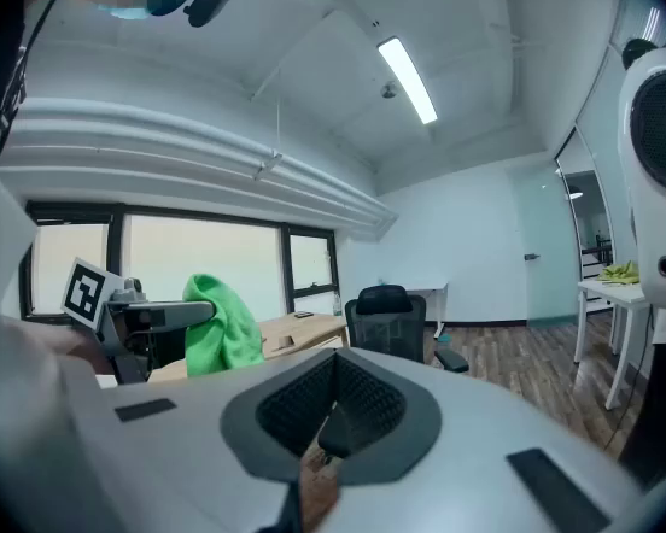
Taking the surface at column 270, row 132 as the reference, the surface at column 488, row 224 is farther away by 41 centimetres.
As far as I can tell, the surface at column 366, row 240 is 320 centimetres from the camera.
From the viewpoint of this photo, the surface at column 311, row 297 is 239 centimetres away.
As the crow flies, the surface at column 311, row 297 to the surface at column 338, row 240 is 98 centimetres.
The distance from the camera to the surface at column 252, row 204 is 157 centimetres.
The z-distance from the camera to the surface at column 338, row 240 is 279 centimetres.
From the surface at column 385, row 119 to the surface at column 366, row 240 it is 206 centimetres.
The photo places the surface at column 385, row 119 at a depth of 233 centimetres.
